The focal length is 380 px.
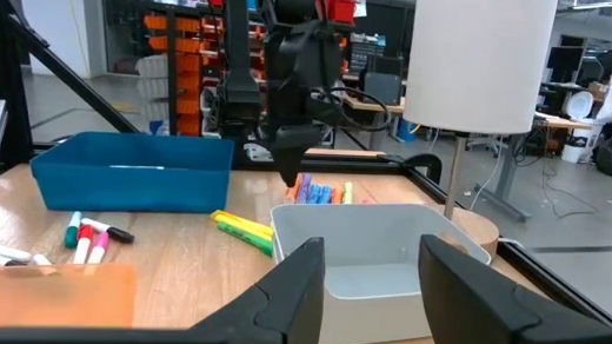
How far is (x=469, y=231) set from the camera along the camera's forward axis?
48.9 cm

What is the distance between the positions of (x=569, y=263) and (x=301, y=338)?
2.677 meters

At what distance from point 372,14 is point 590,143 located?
282.3 centimetres

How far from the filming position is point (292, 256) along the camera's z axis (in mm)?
90

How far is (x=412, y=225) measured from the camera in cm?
44.6

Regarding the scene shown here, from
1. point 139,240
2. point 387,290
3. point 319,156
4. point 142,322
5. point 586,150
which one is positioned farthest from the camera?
point 586,150

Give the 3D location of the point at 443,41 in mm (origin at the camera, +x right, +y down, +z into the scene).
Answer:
(154, -146, 422)

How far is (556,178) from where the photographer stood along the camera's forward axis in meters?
3.776

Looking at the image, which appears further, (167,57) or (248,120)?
(167,57)

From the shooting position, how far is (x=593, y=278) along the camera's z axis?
6.594ft

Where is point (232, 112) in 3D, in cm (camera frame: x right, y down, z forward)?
(-13.3, -10.8, 70.9)

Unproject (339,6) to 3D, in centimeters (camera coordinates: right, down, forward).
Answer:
(19.6, -94.3, 219.3)

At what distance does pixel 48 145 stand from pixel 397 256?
658 millimetres

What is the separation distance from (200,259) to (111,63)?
5222 mm

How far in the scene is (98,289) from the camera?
307mm

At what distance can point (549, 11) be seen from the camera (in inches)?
15.61

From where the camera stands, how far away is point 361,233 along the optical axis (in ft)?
1.429

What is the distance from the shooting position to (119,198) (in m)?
0.526

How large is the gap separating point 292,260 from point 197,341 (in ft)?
0.173

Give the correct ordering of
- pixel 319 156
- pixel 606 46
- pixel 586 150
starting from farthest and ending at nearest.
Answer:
pixel 606 46
pixel 586 150
pixel 319 156

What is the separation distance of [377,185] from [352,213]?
12.52 inches

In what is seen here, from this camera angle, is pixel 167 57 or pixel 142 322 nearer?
pixel 142 322
